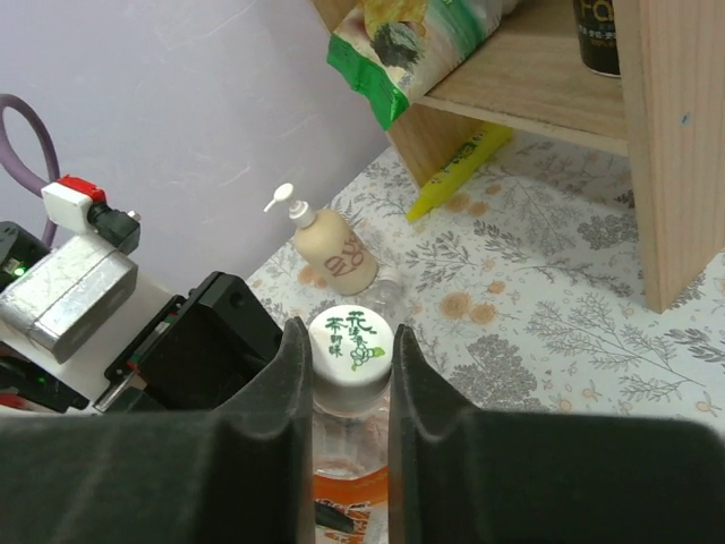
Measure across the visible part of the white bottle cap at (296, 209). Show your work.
Actual size ≈ 5.9 cm
Opposite edges: (274, 195), (313, 220)
Apparent size = sqrt((313 - 274)^2 + (220 - 195)^2) = 46 px
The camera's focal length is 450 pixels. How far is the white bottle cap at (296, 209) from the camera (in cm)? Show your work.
Depth = focal length * actual size / apparent size = 450 * 5.9 / 46 = 57.7 cm
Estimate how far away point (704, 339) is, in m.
0.400
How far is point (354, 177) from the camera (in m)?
0.887
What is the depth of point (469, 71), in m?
0.452
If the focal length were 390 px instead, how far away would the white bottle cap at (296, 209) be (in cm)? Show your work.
Depth = focal length * actual size / apparent size = 390 * 5.9 / 46 = 50.0 cm
